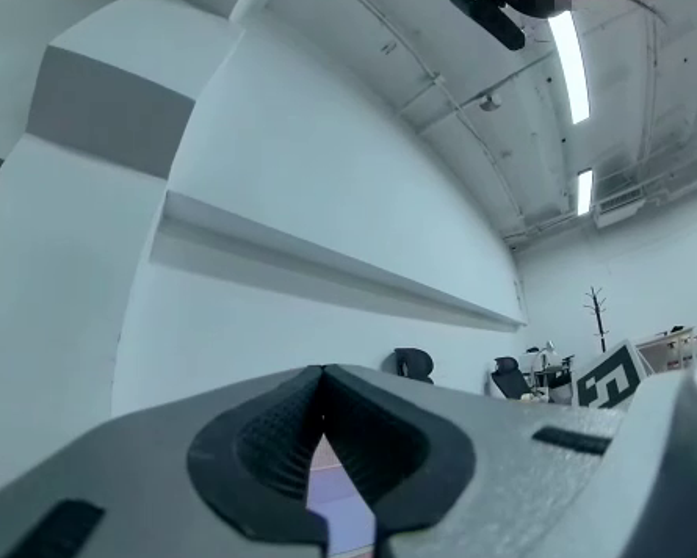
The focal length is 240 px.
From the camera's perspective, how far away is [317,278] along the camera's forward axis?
3.189 feet

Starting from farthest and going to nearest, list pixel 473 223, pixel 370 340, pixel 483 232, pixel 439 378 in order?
1. pixel 483 232
2. pixel 473 223
3. pixel 439 378
4. pixel 370 340

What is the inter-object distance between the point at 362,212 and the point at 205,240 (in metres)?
0.673

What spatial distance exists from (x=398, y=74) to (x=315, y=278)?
1.827 meters

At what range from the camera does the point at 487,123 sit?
213.3 cm

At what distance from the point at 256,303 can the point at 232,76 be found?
91.9cm

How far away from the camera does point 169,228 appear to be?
0.585m

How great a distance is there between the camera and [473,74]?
159.8cm

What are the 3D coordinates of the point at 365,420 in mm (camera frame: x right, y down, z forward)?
(7, 51, 81)

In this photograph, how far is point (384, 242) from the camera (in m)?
1.118

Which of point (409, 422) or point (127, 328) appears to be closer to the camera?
point (409, 422)

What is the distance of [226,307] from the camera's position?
2.221ft

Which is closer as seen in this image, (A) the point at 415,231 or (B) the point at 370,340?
(B) the point at 370,340

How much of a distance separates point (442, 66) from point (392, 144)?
3.385ft

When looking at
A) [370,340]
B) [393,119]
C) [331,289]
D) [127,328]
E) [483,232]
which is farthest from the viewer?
[483,232]

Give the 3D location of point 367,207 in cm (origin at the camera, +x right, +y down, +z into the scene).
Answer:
(9.3, -33.5, 108.6)

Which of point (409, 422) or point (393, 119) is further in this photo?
point (393, 119)

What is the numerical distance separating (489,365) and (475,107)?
2.732 metres

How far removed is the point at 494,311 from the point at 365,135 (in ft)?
7.095

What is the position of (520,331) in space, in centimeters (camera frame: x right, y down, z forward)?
(334.4, 107.2, 417.2)

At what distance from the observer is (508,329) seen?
3.498 m

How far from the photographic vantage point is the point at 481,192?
2.985 m

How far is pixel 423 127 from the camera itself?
202.1 centimetres
